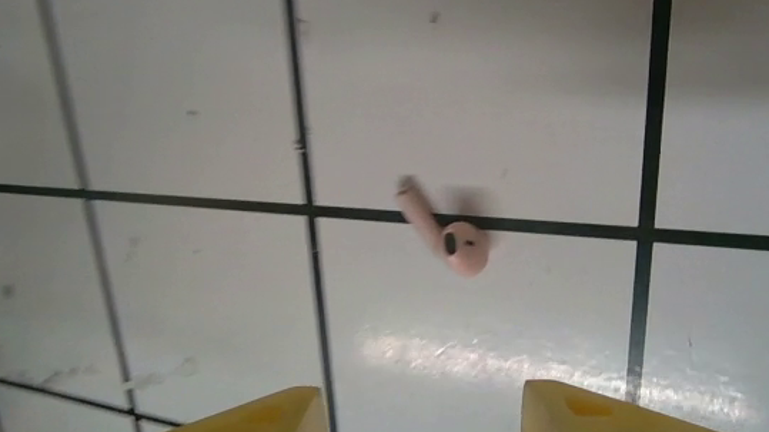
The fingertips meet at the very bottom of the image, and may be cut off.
gripper approach offset of the earbud @ (458, 243): 0.064 metres
left or right from the jaws to the earbud @ (458, 243): right
